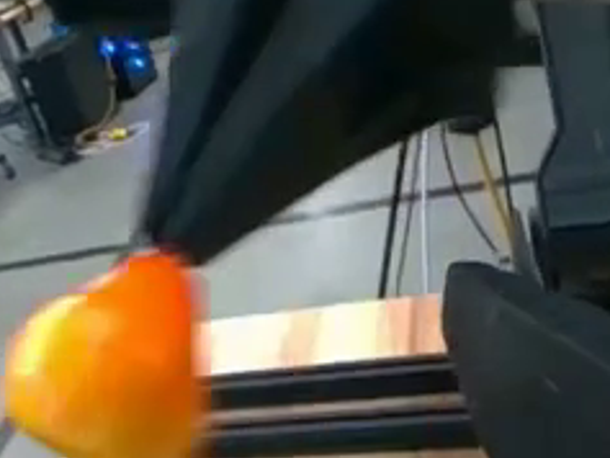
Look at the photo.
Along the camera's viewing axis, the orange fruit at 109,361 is twelve centimetres out.
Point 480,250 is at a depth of two hundred forty-five centimetres.
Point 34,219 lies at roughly three hundred fifty-seven centimetres from the camera.
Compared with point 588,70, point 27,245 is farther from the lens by two hundred eighty-four centimetres.
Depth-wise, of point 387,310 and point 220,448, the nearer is point 220,448.
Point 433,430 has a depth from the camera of fifty-five centimetres.
